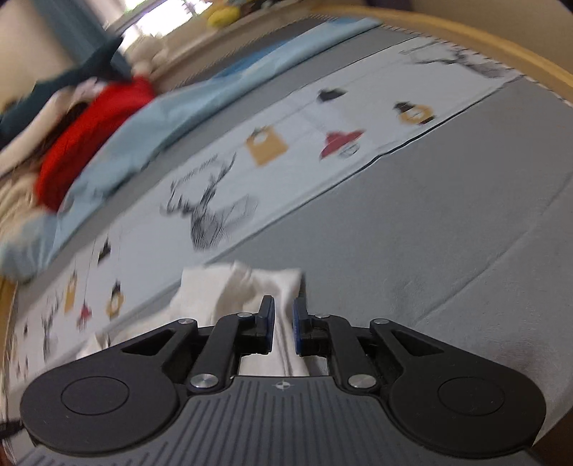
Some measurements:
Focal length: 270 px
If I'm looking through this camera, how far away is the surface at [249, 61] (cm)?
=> Roughly 82 centimeters
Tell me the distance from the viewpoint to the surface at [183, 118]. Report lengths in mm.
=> Roughly 656 millimeters
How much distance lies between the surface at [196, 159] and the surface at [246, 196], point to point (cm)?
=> Roughly 24 centimeters
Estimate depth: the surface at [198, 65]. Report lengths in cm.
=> Roughly 106 centimeters
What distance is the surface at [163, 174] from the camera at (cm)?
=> Roughly 60 centimeters
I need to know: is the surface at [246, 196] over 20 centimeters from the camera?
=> Yes
